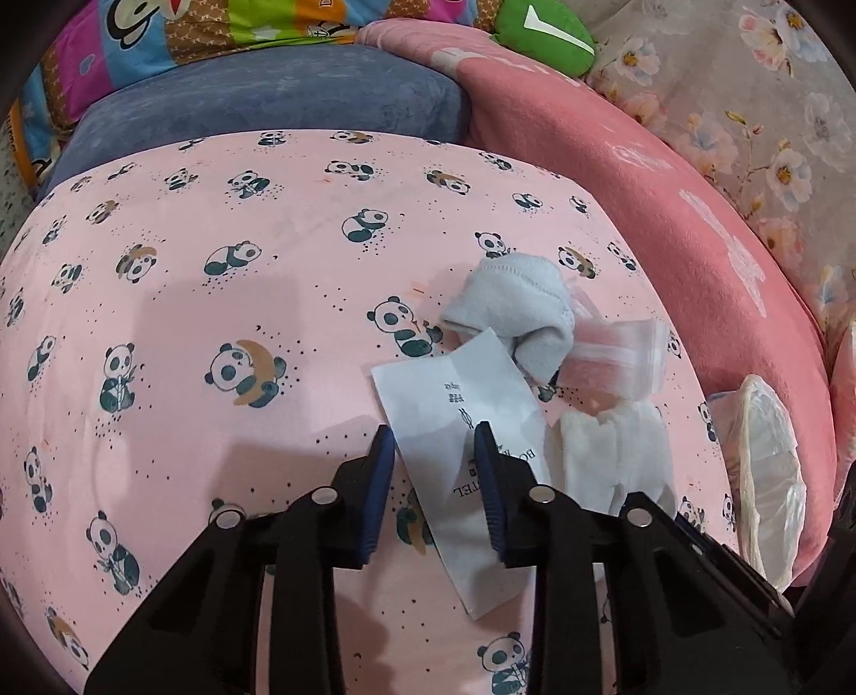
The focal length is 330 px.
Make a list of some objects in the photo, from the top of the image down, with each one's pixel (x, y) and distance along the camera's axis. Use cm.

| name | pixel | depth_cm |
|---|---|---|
| gray sock | [524, 299] | 13.0 |
| clear plastic packet | [624, 360] | 12.5 |
| white paper envelope | [433, 407] | 13.1 |

